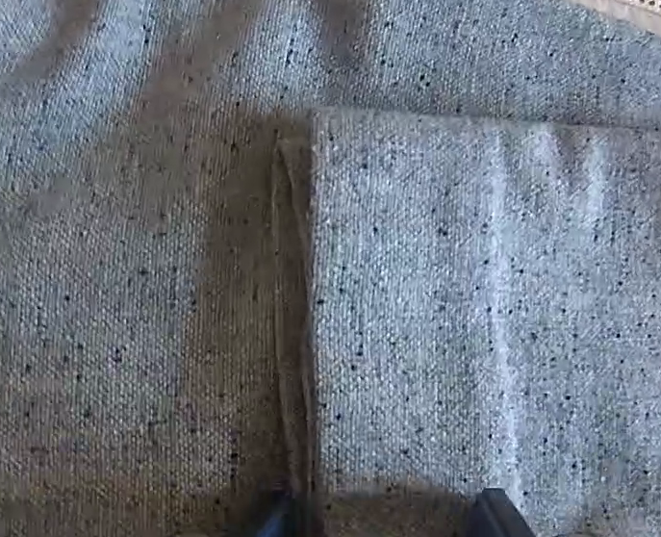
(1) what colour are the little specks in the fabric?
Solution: dark blue or black
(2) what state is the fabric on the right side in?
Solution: It is folded over in layers.
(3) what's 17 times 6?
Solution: 102
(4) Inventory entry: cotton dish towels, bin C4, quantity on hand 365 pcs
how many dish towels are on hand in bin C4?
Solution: There are 365 pcs on hand.
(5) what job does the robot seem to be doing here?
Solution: folding a cloth
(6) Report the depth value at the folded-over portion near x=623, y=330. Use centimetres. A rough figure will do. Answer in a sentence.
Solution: Along the camera's viewing axis, the folded-over portion near x=623, y=330 is 17 centimetres out.
